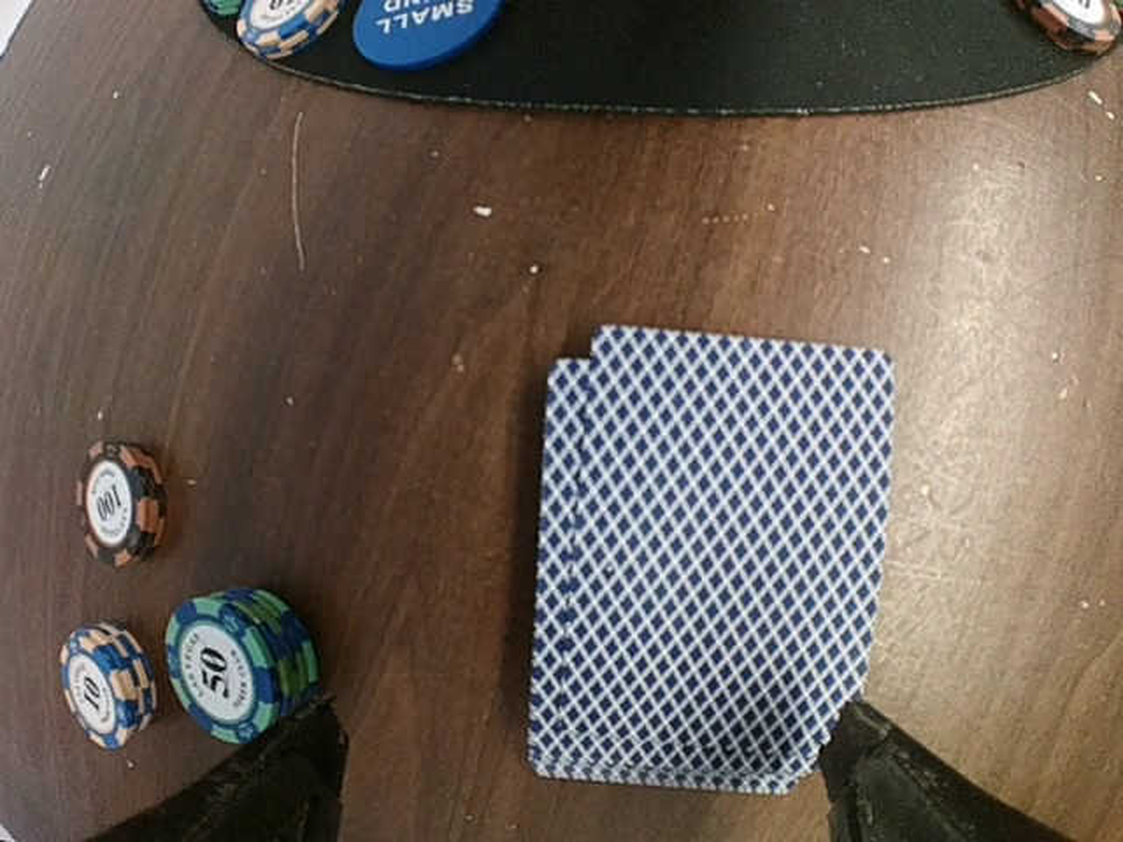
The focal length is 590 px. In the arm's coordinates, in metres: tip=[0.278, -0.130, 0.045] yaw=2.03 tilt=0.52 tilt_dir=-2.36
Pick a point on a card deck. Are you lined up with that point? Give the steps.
Card deck: pixel (711, 553)
Spot straight below the gripper: (602, 703)
Error right in the picture ≈ 0.021 m
Error up in the picture ≈ 0.032 m
Picture right, in the arm's axes = (cos(yaw), sin(yaw)) = (cos(2.03), sin(2.03)) = (-0.443, 0.896)
Picture up, in the arm's axes = (-sin(yaw), cos(yaw)) = (-0.896, -0.443)
Move = error right * picture right + error up * picture up = 0.021 * (-0.443, 0.896) + 0.032 * (-0.896, -0.443) = (-0.038, 0.005) m
Target = tip + move = (0.278, -0.130) + (-0.038, 0.005) = (0.240, -0.125) m
Length of the move = sqrt((-0.038)^2 + 0.005^2) = 0.038 m
Lined up (within 0.02 m)? 0.038 >= 0.02, so no
